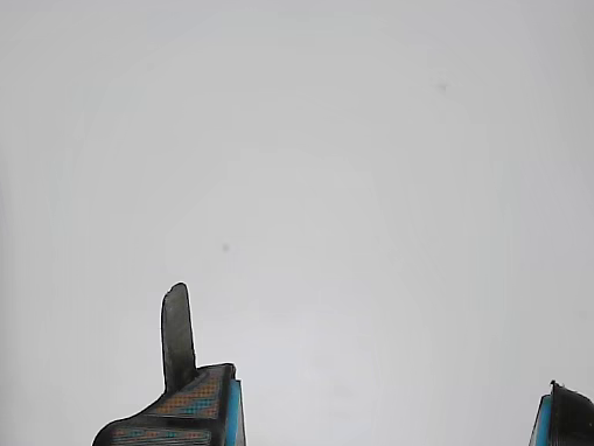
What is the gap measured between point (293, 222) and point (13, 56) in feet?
0.53

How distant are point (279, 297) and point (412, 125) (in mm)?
97

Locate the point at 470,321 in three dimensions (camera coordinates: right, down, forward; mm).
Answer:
(66, 38, 301)

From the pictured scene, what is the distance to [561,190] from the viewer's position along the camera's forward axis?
0.33m

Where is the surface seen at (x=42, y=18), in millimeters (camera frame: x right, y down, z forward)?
(-127, -102, 369)

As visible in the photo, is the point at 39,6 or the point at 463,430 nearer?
the point at 463,430

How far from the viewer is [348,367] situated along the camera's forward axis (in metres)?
0.29

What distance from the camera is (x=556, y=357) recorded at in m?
0.29

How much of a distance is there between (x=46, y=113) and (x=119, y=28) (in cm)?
5.7

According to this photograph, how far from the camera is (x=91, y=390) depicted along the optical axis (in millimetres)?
286

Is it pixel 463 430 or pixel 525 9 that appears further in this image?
pixel 525 9

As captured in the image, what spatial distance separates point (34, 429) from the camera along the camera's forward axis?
0.28 meters

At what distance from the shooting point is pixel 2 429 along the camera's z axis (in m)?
0.28

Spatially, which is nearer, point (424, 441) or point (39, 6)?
point (424, 441)

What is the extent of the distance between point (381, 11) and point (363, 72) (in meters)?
0.04

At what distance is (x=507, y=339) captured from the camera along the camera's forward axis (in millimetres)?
298

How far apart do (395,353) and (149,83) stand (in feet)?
0.53

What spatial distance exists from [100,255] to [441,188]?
0.461 ft

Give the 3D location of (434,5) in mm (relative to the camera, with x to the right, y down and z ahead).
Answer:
(67, -106, 375)

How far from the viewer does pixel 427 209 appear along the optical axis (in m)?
0.32

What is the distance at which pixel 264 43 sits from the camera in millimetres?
361
